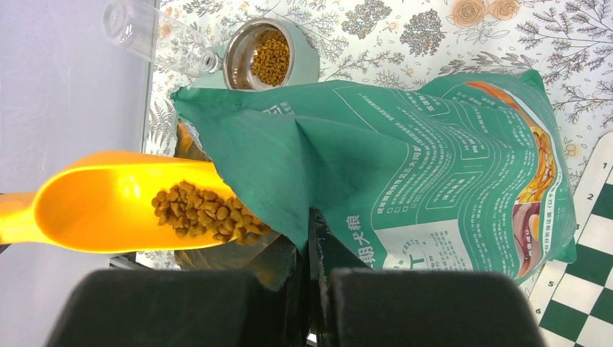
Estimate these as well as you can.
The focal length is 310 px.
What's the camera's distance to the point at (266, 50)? 51.5 cm
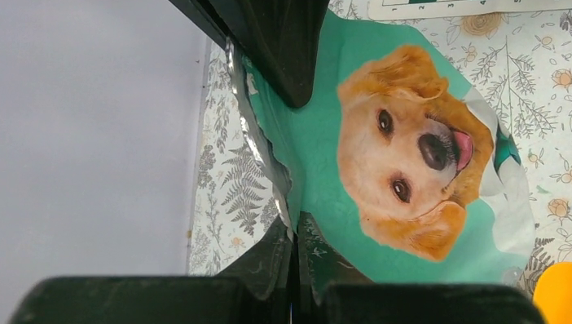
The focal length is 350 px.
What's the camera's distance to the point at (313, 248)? 10.0 cm
